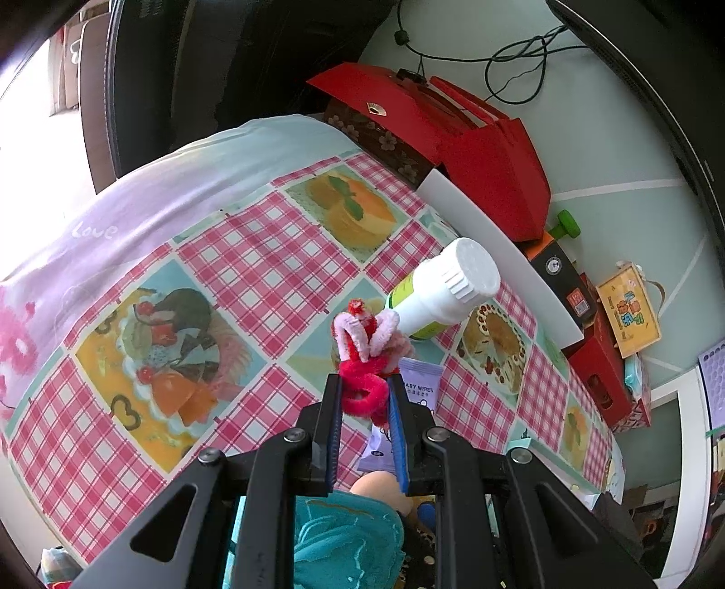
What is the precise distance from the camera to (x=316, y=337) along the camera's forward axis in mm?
218

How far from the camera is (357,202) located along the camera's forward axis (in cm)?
30.2

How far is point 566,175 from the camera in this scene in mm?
466

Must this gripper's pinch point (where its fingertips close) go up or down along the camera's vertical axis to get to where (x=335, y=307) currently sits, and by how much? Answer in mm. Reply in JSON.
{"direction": "up", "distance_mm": 38}

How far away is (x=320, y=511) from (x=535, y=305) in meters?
0.45

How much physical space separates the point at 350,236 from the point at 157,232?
0.19 m

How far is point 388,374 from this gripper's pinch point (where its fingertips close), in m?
0.02

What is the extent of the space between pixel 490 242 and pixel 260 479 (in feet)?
1.43

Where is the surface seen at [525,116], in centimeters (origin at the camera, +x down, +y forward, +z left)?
(-44.5, 43.4, -37.6)

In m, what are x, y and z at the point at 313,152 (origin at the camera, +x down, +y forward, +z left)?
(-0.203, 0.311, 0.061)

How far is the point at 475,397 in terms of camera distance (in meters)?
0.26

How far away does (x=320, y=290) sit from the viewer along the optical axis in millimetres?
238

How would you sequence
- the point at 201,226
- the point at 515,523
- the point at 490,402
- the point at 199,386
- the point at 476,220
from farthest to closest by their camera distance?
the point at 476,220 → the point at 490,402 → the point at 201,226 → the point at 199,386 → the point at 515,523

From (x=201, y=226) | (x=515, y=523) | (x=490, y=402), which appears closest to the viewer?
(x=515, y=523)

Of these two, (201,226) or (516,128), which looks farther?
(516,128)

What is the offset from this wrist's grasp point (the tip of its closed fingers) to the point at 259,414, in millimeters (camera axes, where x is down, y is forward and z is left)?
(36, 44, 70)

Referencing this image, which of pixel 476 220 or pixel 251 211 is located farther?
pixel 476 220

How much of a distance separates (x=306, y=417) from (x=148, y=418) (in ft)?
0.44

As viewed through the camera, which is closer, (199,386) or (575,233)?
(199,386)

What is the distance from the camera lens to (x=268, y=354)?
0.20 m

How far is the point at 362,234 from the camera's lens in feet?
0.93

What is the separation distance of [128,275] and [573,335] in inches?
24.33

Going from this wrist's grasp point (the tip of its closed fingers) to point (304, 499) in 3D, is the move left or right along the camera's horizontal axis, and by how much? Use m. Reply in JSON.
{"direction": "left", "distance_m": 0.023}

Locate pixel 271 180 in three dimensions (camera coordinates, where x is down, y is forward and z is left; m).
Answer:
(-0.139, 0.260, 0.095)

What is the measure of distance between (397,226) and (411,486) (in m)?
0.29

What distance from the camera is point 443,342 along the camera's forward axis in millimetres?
276

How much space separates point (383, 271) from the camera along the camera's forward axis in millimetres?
278
